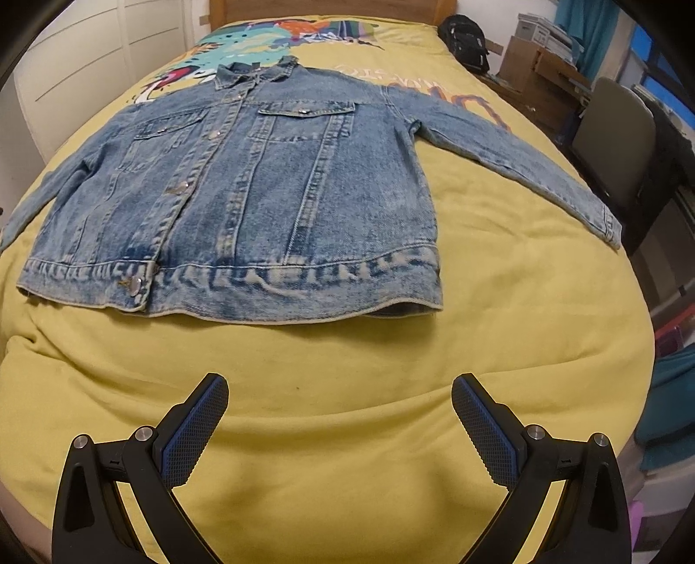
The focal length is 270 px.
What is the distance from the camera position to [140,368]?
0.157 m

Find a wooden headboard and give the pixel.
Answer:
(330, 5)

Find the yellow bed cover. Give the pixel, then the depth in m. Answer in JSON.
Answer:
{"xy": [347, 391], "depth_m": 0.164}

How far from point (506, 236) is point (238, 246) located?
0.811 feet

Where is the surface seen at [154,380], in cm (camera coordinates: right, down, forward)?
(-14.1, 6.4, 15.6)

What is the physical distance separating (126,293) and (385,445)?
0.728ft

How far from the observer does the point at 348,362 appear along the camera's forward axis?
171 millimetres

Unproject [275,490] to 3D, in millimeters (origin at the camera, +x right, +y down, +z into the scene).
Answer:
(-44, 126, 134)

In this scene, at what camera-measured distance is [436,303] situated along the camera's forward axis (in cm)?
16.0

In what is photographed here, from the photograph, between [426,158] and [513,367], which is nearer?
[513,367]

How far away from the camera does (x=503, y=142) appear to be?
12.34 inches

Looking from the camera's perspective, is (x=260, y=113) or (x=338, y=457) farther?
(x=260, y=113)

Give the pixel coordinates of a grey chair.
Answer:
[616,139]

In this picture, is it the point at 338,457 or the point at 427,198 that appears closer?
the point at 338,457

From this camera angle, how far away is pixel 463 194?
0.248 metres

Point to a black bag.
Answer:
(464, 39)

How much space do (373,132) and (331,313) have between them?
23.4 cm

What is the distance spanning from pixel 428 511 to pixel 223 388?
150 millimetres

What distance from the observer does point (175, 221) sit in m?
0.195

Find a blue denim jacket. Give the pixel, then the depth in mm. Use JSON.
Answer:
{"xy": [261, 183], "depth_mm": 219}

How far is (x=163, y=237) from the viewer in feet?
0.591

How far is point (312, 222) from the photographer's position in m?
0.204
